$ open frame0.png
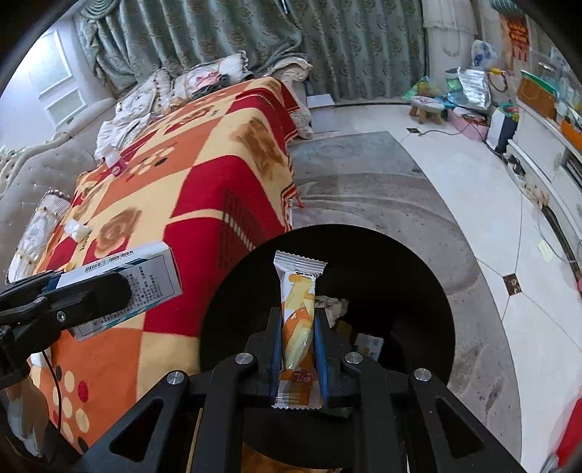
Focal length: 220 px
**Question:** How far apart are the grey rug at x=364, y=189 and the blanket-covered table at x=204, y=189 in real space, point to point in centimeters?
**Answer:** 78 centimeters

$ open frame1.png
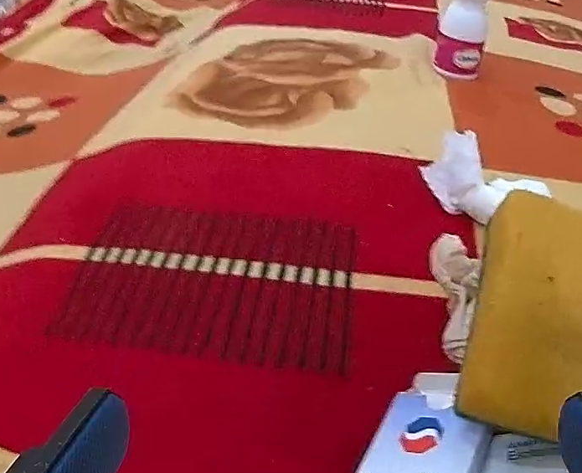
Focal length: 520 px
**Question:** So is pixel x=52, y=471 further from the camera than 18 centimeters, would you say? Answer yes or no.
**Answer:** no

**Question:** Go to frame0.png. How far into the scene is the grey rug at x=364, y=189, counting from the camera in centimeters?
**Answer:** 90 centimeters

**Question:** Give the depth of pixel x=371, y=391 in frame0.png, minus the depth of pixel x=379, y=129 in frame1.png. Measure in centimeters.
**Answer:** -34 centimeters

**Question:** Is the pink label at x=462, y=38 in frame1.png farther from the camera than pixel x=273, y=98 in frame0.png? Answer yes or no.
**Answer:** no

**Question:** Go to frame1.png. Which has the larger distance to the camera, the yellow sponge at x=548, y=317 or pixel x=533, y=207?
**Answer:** pixel x=533, y=207

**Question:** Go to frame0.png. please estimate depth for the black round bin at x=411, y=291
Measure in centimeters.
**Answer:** 18 centimeters

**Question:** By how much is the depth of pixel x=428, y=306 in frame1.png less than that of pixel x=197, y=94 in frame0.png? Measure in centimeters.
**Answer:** 75 centimeters

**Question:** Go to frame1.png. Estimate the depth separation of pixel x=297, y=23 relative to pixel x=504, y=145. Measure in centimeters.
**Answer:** 18 centimeters

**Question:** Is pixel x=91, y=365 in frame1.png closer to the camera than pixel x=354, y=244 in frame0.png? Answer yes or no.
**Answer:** no

